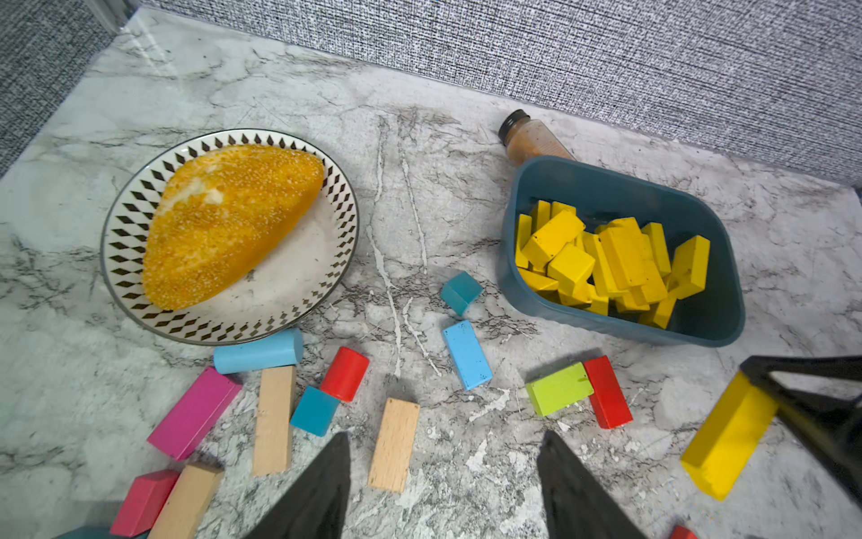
the pink block at pixel (181, 431) sideways correction = 20 centimeters left
the light blue block at pixel (468, 356) sideways correction = 3 centimeters right
the patterned plate at pixel (292, 281) sideways correction = 14 centimeters left
the pink block at pixel (181, 431) approach depth from the fingertips = 9 centimeters
tool tip to the patterned plate at pixel (292, 281) along axis = 19 centimeters
